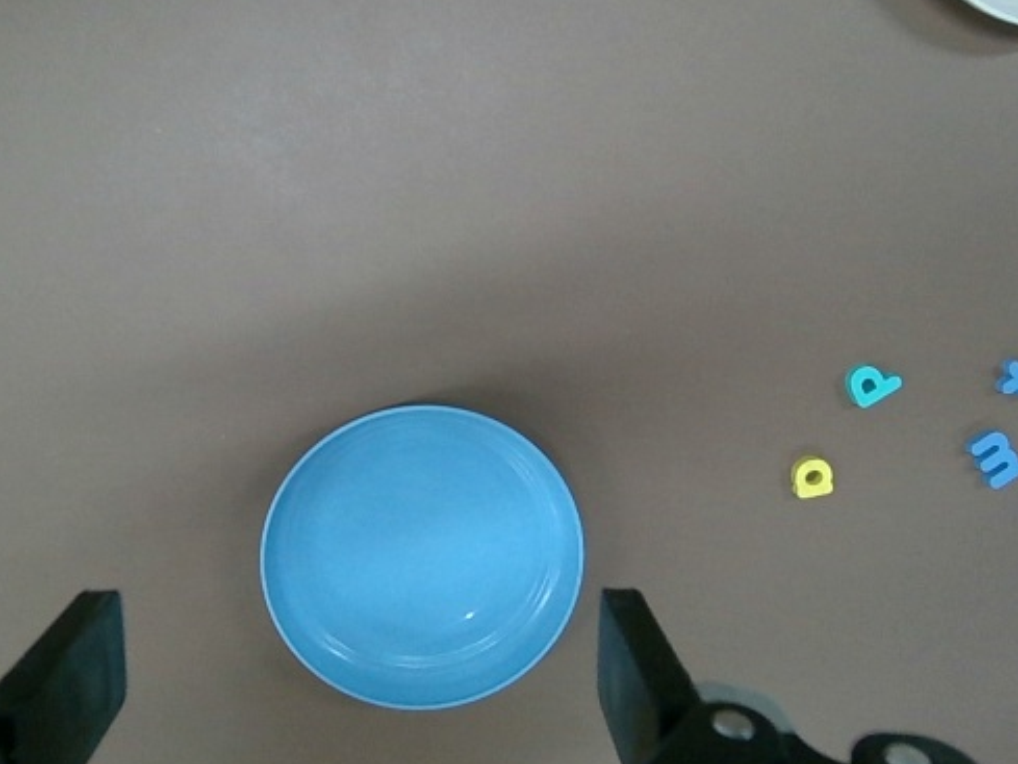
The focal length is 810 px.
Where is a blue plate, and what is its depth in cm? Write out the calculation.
Location: (423, 538)
Edges: (261, 557), (581, 557)
Size in pixels = 581 - 261 = 320 px
True size ≈ 19.6 cm
Distance from the camera = focal length * true size / size in pixels = 810 * 19.6 / 320 = 49.6 cm
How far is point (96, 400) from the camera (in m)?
0.493
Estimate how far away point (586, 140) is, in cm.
48.7
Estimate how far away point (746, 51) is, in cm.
48.5
